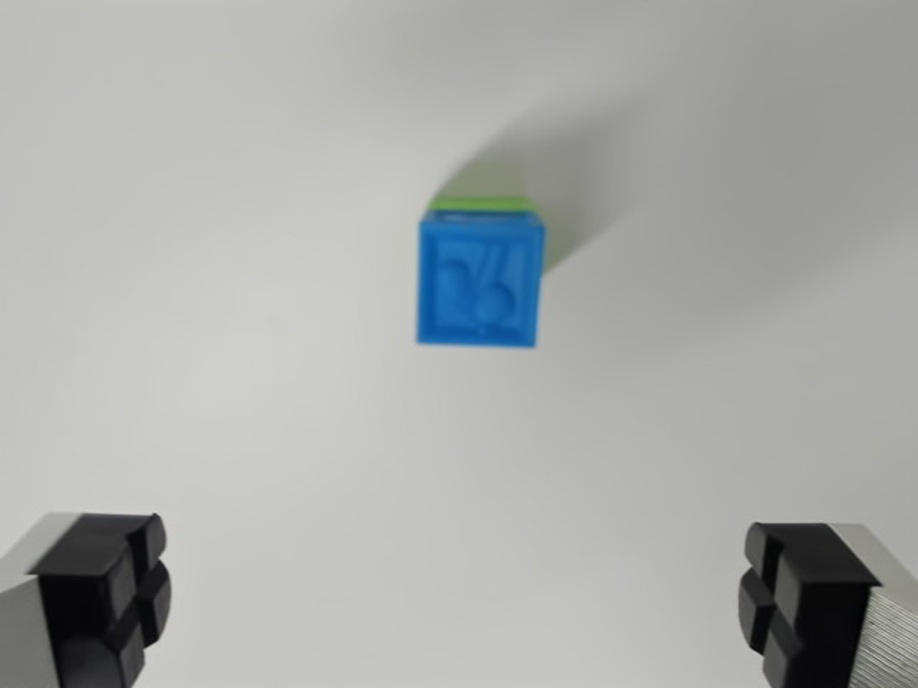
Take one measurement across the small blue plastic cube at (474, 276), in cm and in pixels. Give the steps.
True size ≈ 5.1 cm
Endpoints: (419, 275), (539, 279)
Size in pixels = √((539 − 419)² + (279 − 275)²) = 120 px
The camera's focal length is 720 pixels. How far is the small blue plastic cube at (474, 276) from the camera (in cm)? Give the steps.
Depth = focal length × true size ÷ size in pixels = 720 × 5.1 ÷ 120 = 30.6 cm
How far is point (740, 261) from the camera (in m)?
0.41
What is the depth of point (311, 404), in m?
0.44
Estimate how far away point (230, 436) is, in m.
0.45
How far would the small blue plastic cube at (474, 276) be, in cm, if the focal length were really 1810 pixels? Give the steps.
Depth = focal length × true size ÷ size in pixels = 1810 × 5.1 ÷ 120 = 76.9 cm
